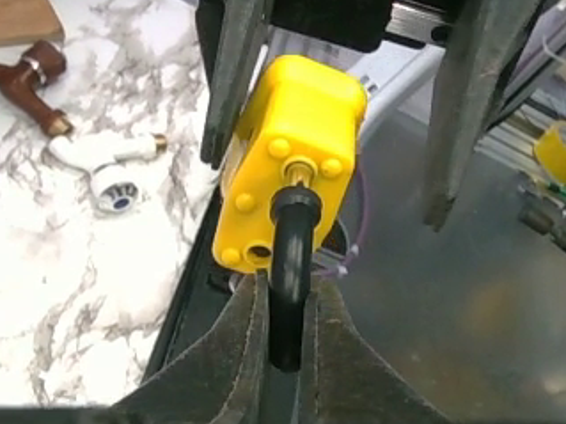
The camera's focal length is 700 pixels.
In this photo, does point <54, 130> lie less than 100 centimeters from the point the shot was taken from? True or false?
True.

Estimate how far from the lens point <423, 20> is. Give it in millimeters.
~224 millimeters.

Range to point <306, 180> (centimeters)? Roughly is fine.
~15 centimeters.

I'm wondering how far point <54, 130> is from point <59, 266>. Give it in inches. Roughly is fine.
~5 inches.

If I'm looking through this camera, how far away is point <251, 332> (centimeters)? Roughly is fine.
~11 centimeters.

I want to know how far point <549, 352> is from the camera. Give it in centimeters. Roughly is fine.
~82 centimeters.

